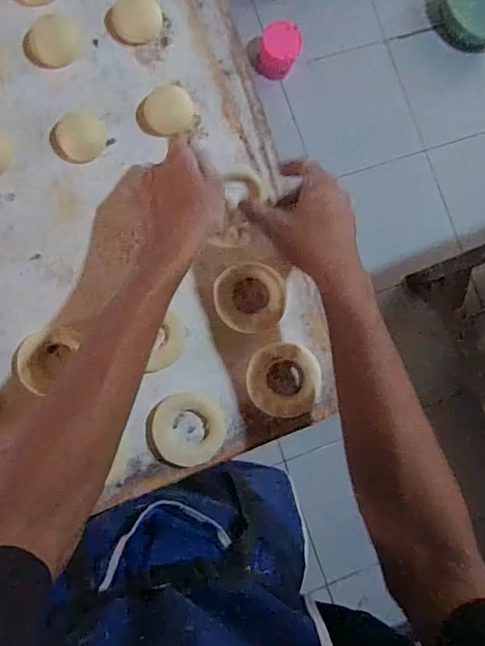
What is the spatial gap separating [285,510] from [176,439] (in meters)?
0.227

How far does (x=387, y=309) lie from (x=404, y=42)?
0.963 metres

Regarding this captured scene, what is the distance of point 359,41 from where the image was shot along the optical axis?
1662mm

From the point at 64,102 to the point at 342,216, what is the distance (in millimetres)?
320

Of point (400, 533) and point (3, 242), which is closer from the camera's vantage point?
point (400, 533)

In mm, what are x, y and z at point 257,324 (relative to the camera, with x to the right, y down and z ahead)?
(14, 2, 482)

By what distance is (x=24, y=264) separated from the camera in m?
0.468

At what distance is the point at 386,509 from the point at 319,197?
261 millimetres

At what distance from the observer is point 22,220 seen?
1.552 feet

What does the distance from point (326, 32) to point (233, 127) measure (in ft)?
4.569

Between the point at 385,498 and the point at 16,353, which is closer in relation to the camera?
the point at 385,498

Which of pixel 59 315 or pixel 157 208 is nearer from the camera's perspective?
pixel 157 208

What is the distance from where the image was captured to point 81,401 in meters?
0.341

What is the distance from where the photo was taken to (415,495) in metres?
0.361

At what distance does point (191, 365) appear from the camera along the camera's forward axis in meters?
0.483

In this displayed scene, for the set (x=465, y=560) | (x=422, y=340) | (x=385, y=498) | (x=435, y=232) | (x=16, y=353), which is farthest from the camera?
(x=435, y=232)

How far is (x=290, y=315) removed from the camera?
0.498 m

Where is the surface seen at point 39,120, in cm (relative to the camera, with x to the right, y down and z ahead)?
(-21.3, -21.2, 48.3)

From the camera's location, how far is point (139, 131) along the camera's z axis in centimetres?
49.5

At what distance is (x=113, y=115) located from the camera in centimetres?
49.6

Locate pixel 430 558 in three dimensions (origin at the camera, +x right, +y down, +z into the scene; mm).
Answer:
(137, 174, 352)

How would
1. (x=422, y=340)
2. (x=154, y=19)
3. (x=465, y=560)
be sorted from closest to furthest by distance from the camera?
1. (x=465, y=560)
2. (x=154, y=19)
3. (x=422, y=340)

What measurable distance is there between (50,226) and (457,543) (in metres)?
0.457
